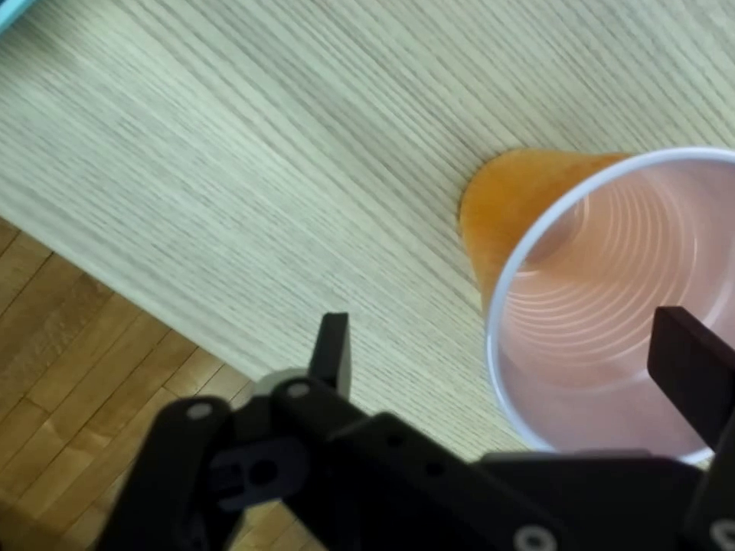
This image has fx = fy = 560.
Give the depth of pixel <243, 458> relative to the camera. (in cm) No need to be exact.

11 centimetres

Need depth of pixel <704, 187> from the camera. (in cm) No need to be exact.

17 centimetres

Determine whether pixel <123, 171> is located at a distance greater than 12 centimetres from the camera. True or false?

True

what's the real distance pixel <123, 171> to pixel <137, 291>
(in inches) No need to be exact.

2 inches

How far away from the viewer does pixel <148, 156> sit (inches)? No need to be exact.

9 inches

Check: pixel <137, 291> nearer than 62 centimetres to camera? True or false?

True

